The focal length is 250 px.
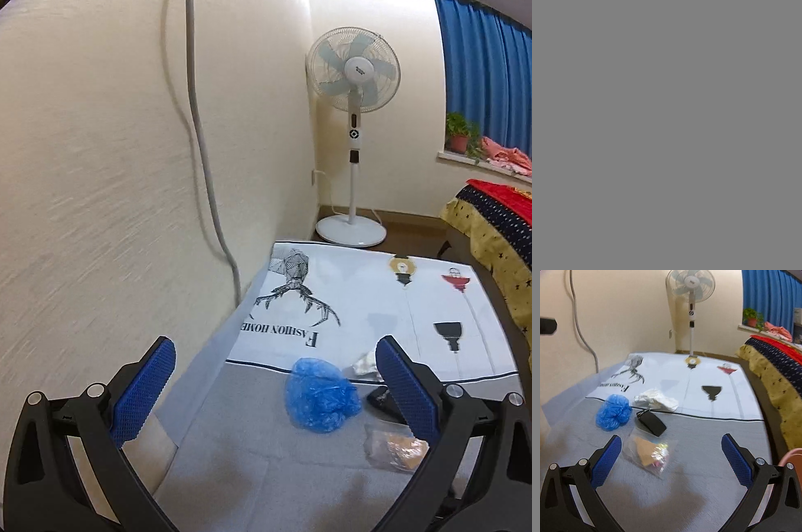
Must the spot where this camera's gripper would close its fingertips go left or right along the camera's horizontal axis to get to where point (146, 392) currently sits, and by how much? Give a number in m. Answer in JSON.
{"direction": "left", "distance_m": 0.052}

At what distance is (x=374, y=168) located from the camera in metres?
1.316

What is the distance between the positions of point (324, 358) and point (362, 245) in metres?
0.957

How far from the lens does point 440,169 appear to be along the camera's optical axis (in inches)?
46.84

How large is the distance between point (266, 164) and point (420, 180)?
1268 millimetres

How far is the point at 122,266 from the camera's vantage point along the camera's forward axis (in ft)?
0.564

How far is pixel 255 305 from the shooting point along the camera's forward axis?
448 mm

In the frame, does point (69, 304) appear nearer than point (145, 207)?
Yes

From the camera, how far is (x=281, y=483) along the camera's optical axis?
7.65 inches

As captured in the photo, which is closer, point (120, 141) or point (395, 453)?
point (120, 141)

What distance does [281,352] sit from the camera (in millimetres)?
354

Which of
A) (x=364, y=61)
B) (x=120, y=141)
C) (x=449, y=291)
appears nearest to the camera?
(x=120, y=141)

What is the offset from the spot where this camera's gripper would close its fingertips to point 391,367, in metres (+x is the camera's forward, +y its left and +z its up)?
(-0.041, -0.046, -0.007)

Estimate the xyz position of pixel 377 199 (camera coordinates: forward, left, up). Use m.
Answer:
(1.420, -0.692, 0.413)

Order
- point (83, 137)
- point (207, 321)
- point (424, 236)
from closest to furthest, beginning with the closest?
point (83, 137)
point (207, 321)
point (424, 236)

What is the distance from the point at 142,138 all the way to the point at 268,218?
0.386 metres

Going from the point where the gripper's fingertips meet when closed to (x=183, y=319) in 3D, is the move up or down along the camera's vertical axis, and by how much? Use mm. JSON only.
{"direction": "down", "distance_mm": 23}

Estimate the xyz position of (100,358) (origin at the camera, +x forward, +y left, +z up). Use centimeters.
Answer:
(14.9, 12.4, -6.8)

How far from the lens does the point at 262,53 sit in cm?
36.9

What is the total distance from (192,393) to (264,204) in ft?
1.206

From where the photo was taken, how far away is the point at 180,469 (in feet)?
0.674

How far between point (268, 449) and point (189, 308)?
0.187 metres

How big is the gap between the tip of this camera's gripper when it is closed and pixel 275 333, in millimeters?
264

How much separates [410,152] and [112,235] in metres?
1.551

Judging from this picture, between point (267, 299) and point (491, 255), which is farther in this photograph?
point (491, 255)

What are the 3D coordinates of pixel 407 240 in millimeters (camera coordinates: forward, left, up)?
(1275, -805, 145)

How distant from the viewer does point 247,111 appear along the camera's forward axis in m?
0.356
